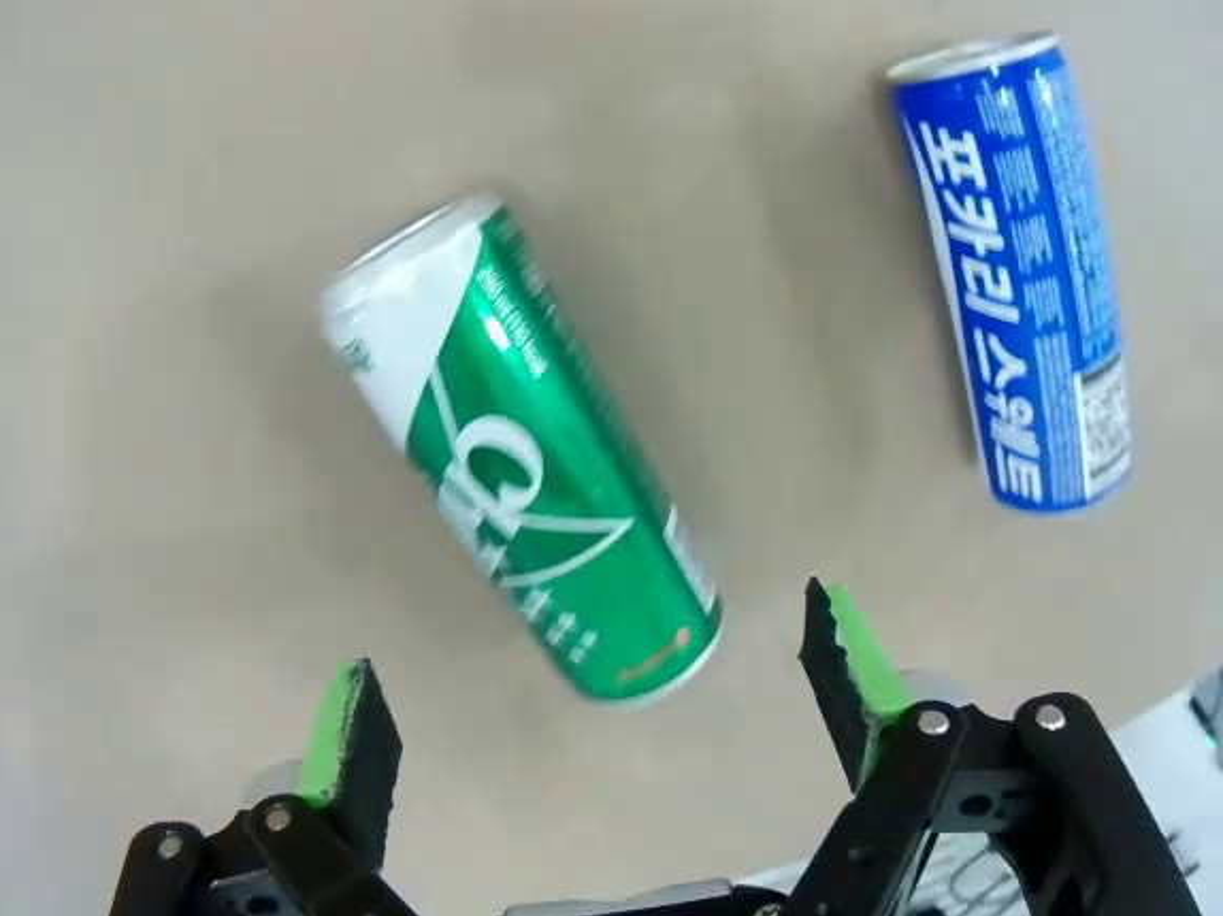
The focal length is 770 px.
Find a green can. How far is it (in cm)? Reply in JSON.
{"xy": [518, 450], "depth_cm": 17.3}
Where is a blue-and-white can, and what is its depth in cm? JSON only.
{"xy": [1015, 269], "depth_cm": 17.0}
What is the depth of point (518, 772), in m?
0.274
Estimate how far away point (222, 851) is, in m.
0.085
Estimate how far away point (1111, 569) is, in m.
0.260
